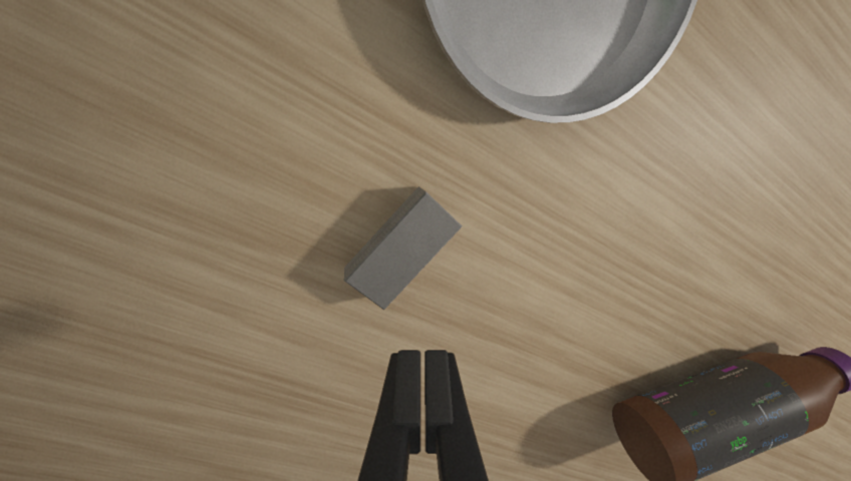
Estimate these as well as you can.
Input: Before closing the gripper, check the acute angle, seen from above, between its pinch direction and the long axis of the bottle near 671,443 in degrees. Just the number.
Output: 13
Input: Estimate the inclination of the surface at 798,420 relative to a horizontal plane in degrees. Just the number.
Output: 15
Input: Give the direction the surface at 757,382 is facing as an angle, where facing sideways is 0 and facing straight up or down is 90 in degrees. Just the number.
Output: 15
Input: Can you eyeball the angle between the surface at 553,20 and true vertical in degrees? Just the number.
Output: 90
